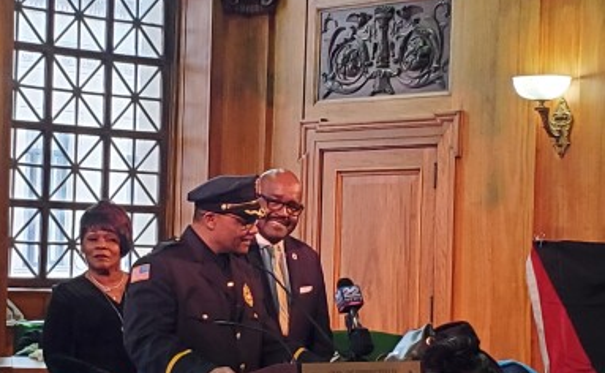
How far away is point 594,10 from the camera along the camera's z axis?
32.0ft

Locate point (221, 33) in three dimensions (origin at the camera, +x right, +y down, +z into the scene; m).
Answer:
(-0.60, -1.13, 11.47)

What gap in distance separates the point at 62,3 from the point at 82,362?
245 inches

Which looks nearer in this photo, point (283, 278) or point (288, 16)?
point (283, 278)

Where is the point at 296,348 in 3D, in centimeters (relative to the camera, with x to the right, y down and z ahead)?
(-2, 50, 480)

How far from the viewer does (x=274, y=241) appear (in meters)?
5.31

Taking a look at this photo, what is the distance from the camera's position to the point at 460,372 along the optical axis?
6.58 metres

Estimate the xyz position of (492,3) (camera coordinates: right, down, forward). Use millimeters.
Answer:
(1223, -1182, 10279)

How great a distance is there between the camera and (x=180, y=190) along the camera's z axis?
11.4m

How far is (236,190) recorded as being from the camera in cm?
446

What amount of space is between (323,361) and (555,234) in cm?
571

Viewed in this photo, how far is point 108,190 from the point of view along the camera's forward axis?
11.1 m

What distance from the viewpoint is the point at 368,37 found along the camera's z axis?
431 inches

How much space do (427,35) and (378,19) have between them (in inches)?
17.4

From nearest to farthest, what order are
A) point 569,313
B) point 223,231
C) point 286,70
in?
point 223,231, point 569,313, point 286,70

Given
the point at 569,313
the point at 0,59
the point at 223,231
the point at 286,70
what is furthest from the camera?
the point at 286,70

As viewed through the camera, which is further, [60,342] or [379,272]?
[379,272]

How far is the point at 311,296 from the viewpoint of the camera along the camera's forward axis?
16.6ft

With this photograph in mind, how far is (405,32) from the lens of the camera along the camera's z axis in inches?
424

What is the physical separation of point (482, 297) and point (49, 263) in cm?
297

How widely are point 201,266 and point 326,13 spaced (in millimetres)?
6889

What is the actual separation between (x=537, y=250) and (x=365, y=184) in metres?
4.66

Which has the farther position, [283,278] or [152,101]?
[152,101]
